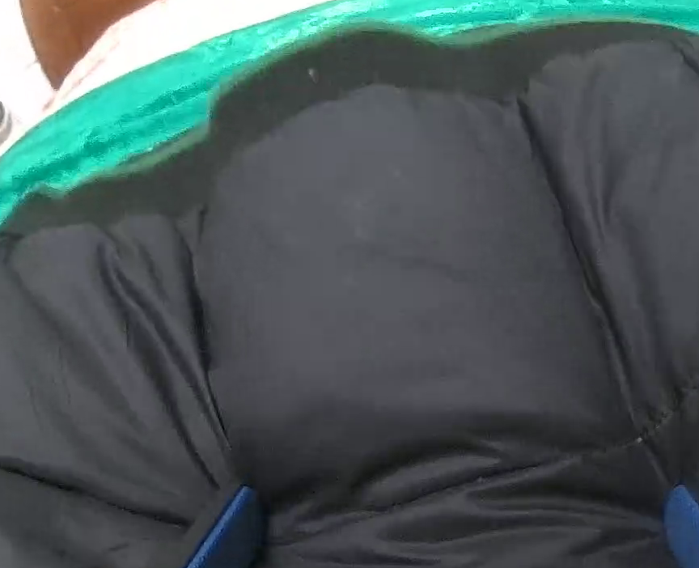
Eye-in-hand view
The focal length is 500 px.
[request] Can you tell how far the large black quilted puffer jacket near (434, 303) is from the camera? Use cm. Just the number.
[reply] 11
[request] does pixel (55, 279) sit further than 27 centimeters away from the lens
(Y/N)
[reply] N
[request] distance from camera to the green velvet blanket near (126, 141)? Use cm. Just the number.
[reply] 47
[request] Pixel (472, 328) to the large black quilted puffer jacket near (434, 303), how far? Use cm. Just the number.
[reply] 1
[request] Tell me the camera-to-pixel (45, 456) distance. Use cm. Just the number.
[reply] 12
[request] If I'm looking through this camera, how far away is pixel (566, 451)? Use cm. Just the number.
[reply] 10
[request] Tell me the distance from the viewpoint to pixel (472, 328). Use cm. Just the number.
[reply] 11
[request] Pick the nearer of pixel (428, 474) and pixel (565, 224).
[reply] pixel (428, 474)
